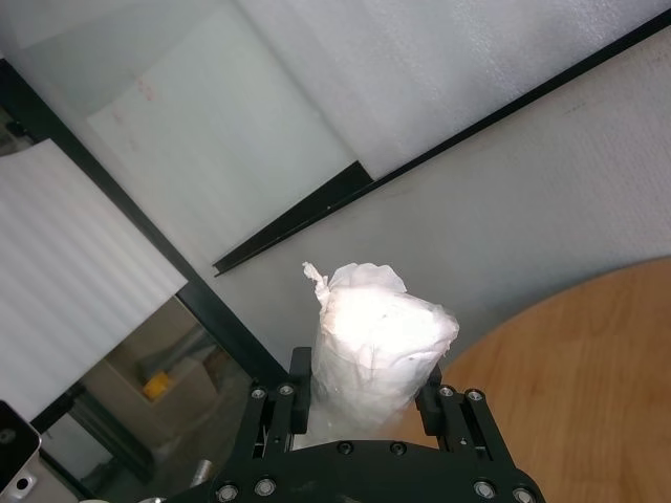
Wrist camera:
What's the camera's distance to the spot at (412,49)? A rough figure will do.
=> 490mm
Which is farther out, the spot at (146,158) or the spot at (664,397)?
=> the spot at (146,158)
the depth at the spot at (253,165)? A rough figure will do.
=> 1003mm
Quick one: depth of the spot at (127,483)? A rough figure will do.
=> 3278mm
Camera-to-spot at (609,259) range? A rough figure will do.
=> 525mm
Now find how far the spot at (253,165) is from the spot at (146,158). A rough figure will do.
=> 733mm
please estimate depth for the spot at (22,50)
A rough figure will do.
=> 1682mm
